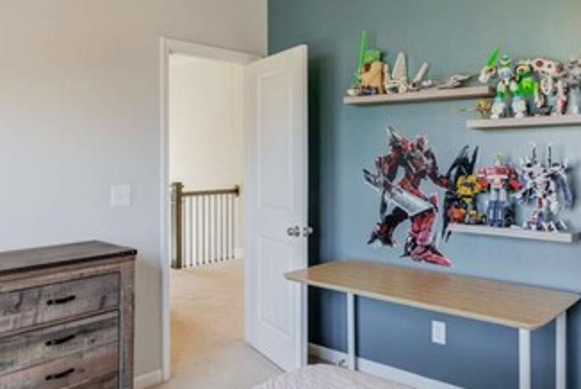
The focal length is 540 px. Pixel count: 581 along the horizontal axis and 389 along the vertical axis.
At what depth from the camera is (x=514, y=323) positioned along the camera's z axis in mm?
2238

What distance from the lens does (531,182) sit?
2.74 metres

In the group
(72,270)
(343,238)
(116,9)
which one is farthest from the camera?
(343,238)

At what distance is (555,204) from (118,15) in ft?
8.42

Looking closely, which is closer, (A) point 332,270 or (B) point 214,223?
(A) point 332,270

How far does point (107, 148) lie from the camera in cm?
306

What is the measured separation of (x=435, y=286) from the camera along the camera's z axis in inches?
112

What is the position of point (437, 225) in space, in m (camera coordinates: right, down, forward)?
(0.84, 0.17, 3.13)

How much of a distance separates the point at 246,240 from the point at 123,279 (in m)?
1.39

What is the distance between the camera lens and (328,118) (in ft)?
12.0

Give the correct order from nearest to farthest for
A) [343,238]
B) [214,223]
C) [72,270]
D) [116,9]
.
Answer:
1. [72,270]
2. [116,9]
3. [343,238]
4. [214,223]

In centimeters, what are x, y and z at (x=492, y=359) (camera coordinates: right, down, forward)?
(109, 88, 300)

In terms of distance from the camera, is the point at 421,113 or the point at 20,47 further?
the point at 421,113

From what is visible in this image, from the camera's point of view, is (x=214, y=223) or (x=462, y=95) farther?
(x=214, y=223)

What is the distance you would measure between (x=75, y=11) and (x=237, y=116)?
14.4ft

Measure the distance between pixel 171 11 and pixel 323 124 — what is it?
124cm

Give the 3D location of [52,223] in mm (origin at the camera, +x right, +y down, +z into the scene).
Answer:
(-1247, 147, 2837)

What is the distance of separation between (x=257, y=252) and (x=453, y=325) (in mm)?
1412

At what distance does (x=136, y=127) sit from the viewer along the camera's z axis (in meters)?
3.17

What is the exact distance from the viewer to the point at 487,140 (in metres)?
2.90

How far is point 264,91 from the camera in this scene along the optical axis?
145 inches

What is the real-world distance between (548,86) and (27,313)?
2616 millimetres

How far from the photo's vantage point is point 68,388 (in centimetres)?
252
